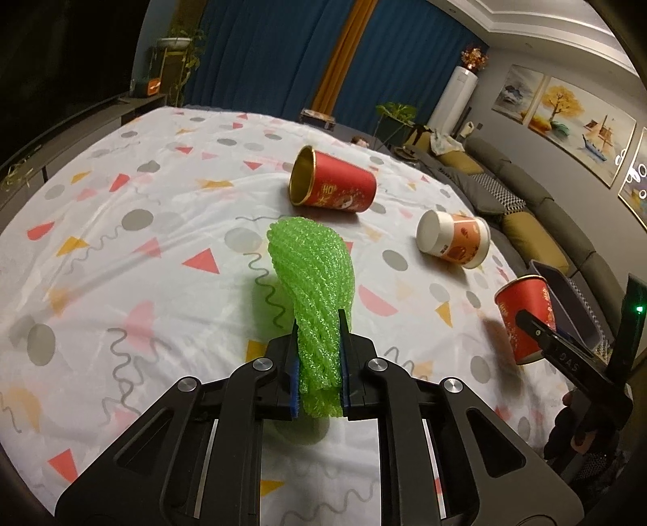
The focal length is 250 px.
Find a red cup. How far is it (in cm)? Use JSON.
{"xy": [324, 181], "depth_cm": 22.7}
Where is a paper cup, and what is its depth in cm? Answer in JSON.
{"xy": [455, 238], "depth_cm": 25.0}
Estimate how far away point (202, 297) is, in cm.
14.8
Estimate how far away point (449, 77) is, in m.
2.34
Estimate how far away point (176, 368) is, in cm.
11.0
